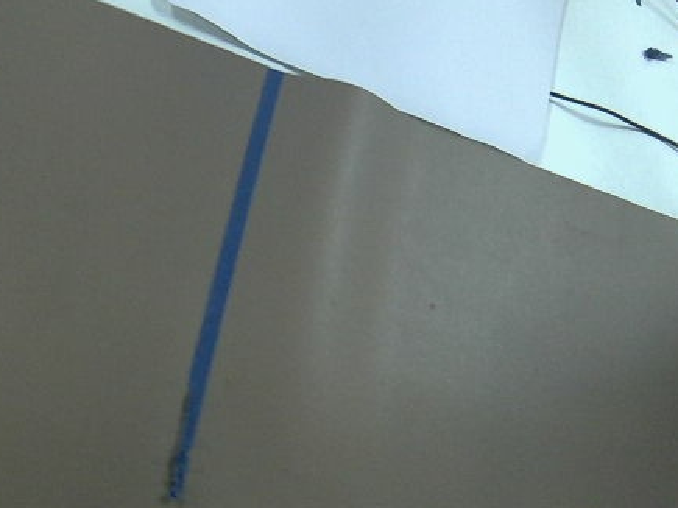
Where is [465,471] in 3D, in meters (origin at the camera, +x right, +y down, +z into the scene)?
(0.068, 0.118, 0.393)

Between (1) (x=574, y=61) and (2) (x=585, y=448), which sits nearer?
(2) (x=585, y=448)

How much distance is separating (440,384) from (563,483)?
89 mm

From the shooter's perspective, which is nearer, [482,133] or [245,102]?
[245,102]

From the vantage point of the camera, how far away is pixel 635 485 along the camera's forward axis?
1.395 ft

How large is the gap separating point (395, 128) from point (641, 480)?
253 millimetres

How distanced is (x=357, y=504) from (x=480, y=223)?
0.614 ft

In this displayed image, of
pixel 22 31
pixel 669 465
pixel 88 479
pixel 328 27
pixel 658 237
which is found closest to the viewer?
pixel 88 479

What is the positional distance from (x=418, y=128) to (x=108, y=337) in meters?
0.231

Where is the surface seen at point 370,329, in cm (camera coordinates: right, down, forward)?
(1.7, 4.2, 40.4)

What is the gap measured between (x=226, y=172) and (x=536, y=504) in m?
0.252

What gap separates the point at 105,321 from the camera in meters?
0.357

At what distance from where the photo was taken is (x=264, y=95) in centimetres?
43.6

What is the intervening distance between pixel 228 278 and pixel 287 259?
3.6 cm

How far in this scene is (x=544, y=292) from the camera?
1.483ft

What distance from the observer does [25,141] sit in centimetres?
37.7

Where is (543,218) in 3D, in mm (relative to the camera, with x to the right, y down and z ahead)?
(128, -22, 471)

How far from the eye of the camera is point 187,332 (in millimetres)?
369

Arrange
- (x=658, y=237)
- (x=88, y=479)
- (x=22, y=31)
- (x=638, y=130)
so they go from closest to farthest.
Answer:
(x=88, y=479), (x=22, y=31), (x=658, y=237), (x=638, y=130)

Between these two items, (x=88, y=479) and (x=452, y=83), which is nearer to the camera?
(x=88, y=479)

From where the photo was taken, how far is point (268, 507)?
1.151ft

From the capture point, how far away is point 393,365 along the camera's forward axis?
0.401 meters

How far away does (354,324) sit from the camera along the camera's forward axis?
0.402m
